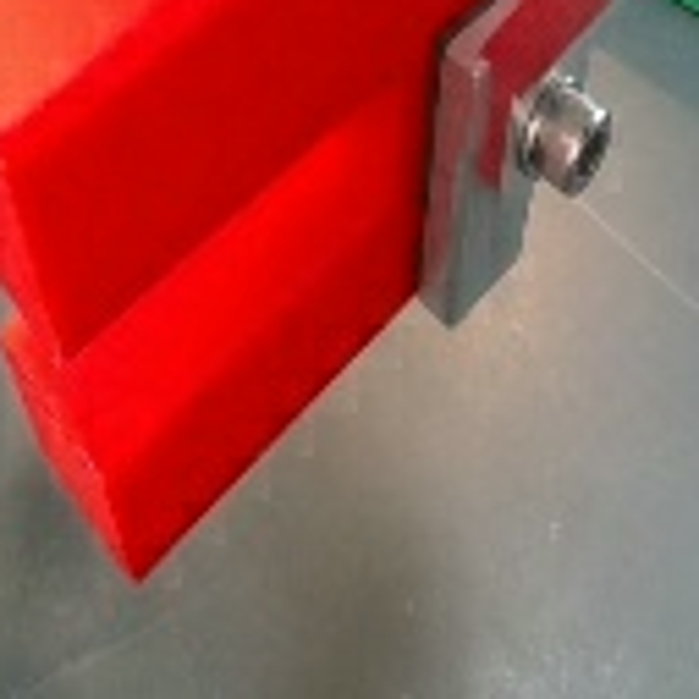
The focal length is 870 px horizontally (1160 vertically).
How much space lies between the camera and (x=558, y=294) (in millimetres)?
271

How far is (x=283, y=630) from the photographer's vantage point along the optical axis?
22.2 cm

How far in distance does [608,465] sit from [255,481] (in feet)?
0.325

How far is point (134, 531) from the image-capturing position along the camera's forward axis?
0.370 ft

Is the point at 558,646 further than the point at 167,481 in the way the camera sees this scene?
Yes

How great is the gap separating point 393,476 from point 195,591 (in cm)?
5.9

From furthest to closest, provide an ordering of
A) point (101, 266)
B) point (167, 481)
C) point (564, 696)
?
1. point (564, 696)
2. point (167, 481)
3. point (101, 266)

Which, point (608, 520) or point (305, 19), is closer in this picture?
point (305, 19)

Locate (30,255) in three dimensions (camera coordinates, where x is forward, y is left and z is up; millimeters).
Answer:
(82, 31, 7)

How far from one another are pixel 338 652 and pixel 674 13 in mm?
230

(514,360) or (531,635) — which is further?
(514,360)

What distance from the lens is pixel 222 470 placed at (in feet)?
0.400

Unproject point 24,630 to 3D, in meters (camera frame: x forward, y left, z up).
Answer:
(0.224, 0.085, -0.055)

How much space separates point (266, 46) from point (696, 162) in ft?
0.787

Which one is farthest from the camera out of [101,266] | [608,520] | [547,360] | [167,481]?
[547,360]

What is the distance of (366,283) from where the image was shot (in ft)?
0.423

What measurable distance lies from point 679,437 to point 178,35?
200 mm

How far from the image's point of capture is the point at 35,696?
0.708 ft

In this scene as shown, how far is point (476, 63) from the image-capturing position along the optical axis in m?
0.115

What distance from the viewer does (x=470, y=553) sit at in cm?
23.1

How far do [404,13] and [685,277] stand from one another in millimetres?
193

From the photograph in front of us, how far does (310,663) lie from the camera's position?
21.8 centimetres

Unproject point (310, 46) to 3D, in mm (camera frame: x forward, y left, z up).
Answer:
(98, 4, 26)
